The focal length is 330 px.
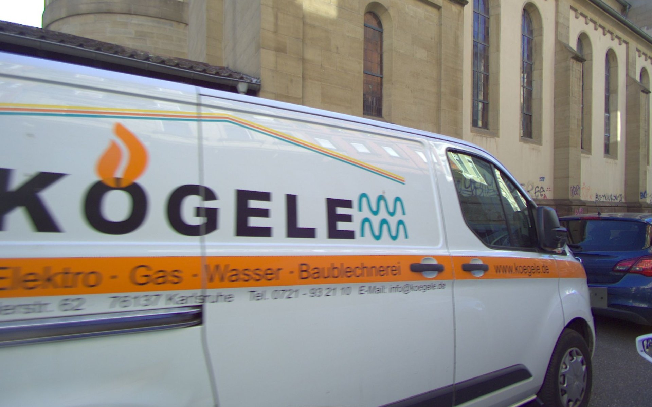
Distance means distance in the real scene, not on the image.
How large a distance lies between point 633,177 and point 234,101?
61.8ft

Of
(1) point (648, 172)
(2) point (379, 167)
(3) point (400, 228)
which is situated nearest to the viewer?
(2) point (379, 167)

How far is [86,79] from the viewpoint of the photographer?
3.45ft

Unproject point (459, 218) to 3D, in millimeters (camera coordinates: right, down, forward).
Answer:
(735, 66, 1870)

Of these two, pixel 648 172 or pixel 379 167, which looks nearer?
pixel 379 167

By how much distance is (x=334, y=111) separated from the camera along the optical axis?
141cm

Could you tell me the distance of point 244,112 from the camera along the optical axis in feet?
4.48

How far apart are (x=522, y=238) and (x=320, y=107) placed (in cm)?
172

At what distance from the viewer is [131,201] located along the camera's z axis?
1.06 metres

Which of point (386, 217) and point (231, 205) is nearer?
point (231, 205)

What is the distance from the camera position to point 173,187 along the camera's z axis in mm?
1206

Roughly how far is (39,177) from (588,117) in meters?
16.7

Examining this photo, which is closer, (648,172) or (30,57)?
(30,57)

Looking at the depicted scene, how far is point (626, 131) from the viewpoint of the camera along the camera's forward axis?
48.1 feet

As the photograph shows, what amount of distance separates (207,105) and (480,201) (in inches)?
60.4

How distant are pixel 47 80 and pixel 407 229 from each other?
4.95 feet

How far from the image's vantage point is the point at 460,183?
191 centimetres

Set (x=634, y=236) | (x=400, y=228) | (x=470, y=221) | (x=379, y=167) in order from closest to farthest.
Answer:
1. (x=379, y=167)
2. (x=400, y=228)
3. (x=470, y=221)
4. (x=634, y=236)

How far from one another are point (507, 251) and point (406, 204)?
939mm

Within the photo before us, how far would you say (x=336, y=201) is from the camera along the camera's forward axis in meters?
1.48

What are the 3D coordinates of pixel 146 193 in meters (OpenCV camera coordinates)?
(-0.62, -0.04, 1.14)

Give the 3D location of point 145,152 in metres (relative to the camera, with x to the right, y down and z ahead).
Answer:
(-0.64, -0.18, 1.17)

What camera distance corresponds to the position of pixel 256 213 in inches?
50.0
